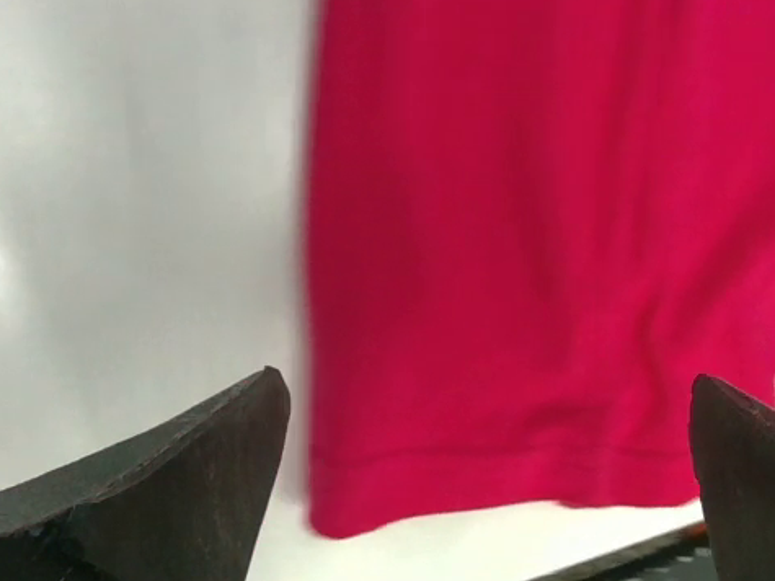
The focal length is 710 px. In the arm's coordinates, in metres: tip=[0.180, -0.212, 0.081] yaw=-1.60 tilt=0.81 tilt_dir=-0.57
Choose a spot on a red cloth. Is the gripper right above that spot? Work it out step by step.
Red cloth: at (591, 74)
Where the gripper would land: (368, 319)
Error right in the image ≈ 0.075 m
Error up in the image ≈ 0.075 m
Image right, in the arm's axes = (cos(yaw), sin(yaw)) = (cos(-1.60), sin(-1.60)) = (-0.029, -1.000)
Image up, in the arm's axes = (-sin(yaw), cos(yaw)) = (1.000, -0.029)
Move = error right × image right + error up × image up = 0.075 × (-0.029, -1.000) + 0.075 × (1.000, -0.029) = (0.073, -0.077) m
New position = tip + move = (0.180, -0.212) + (0.073, -0.077) = (0.253, -0.289) m
Distance to move = √(0.073² + (-0.077)²) = 0.106 m
Lined up (within 0.02 m)? 0.106 ≥ 0.02, so no
